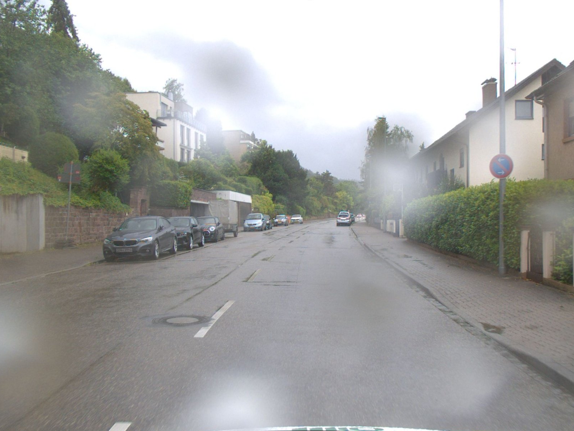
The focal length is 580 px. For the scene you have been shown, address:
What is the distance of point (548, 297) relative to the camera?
399 inches

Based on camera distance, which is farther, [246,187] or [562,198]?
[246,187]

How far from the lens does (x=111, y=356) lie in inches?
256

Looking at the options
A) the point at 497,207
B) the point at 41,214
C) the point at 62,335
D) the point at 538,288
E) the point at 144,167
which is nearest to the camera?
the point at 62,335

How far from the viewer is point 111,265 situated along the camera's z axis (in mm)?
19809

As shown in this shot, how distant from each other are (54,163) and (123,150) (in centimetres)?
662

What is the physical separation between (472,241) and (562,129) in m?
8.32

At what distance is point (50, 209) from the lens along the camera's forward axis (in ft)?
78.3

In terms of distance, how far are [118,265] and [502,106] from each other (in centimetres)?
2903

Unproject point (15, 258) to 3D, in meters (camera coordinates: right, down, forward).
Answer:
(-10.19, 1.53, 22.17)

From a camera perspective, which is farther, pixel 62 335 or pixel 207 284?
pixel 207 284

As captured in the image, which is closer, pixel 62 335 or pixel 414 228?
pixel 62 335

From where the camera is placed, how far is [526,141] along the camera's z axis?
126 ft

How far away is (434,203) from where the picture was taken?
22787 millimetres

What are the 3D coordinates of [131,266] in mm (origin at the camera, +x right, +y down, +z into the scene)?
(-5315, 1662, 19998)

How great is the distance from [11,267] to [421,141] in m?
56.8

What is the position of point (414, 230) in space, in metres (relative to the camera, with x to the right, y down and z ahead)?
(6.23, 0.71, 28.02)

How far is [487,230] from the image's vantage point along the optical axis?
1573 centimetres

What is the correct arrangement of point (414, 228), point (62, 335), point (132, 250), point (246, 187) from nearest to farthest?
point (62, 335) < point (132, 250) < point (414, 228) < point (246, 187)

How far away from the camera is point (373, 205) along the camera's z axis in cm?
6895

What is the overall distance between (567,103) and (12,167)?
25914 millimetres

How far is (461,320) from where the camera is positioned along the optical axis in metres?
8.37

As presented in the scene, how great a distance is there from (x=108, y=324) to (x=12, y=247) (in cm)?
1705
